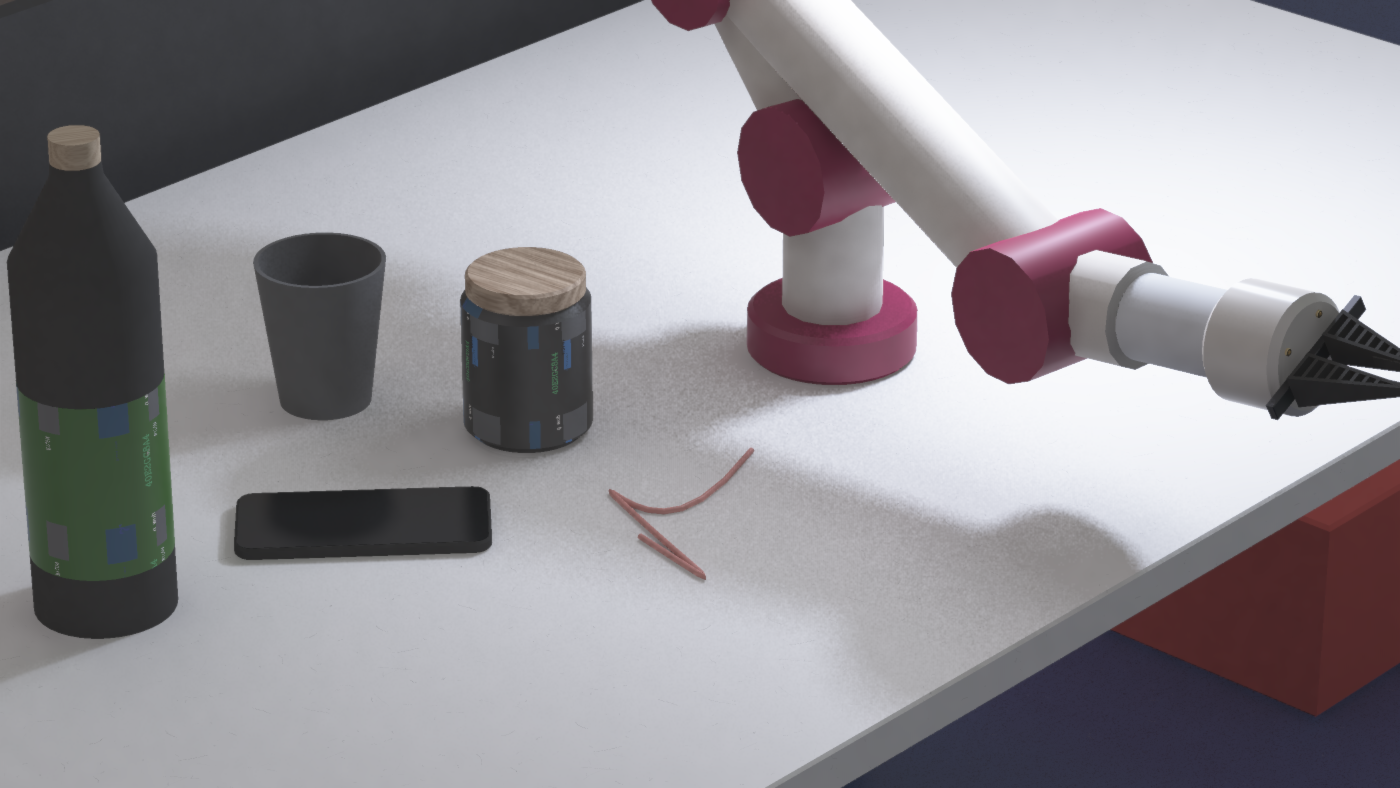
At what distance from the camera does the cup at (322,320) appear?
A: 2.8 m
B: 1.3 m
A: 2.8 m
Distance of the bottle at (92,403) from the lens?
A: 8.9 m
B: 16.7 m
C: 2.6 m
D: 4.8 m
C: 2.6 m
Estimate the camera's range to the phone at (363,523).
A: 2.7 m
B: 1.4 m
A: 2.7 m
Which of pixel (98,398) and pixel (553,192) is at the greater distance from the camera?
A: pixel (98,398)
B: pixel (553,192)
B: pixel (553,192)
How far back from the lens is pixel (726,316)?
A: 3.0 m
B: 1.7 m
A: 3.0 m
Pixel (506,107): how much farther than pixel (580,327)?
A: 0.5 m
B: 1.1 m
A: 0.5 m
